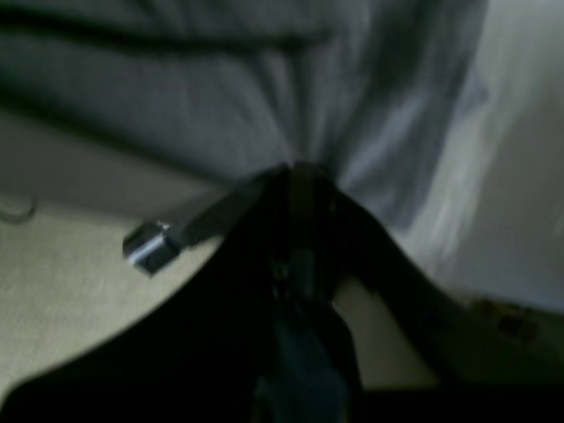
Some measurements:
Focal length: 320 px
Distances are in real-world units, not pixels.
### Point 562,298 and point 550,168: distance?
17.8cm

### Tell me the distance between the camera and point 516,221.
21.6cm

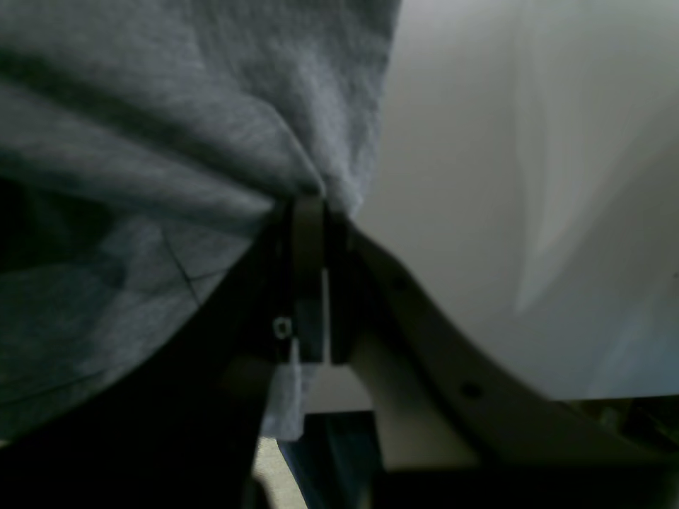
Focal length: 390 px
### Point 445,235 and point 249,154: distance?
14.4cm

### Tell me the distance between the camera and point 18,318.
12.6cm

